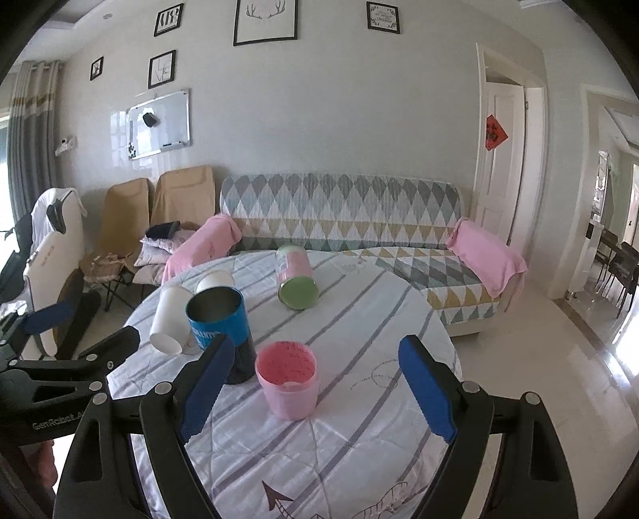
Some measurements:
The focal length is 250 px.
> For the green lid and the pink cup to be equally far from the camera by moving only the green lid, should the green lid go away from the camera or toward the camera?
toward the camera
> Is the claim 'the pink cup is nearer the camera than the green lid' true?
yes
